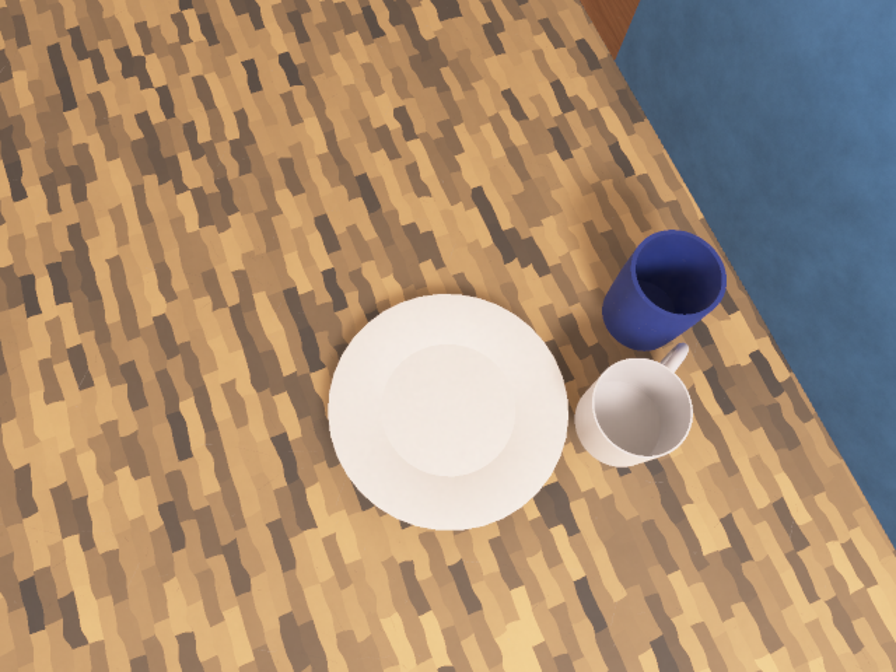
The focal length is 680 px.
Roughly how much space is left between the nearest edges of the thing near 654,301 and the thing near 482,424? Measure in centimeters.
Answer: about 6 centimetres
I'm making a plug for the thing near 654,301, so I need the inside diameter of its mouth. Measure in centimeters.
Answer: about 7 centimetres
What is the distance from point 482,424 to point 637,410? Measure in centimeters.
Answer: about 14 centimetres
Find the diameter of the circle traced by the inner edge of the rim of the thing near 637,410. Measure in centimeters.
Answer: about 8 centimetres
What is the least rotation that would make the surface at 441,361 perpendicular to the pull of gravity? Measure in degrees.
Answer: about 0°
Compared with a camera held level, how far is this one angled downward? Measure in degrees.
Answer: about 71°
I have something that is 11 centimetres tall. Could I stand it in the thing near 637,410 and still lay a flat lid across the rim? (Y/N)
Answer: N
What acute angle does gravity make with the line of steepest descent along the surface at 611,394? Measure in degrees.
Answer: about 90°
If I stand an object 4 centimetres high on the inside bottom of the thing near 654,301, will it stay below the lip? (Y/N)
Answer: Y
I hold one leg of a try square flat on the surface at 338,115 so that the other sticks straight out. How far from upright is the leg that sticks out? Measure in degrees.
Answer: about 0°
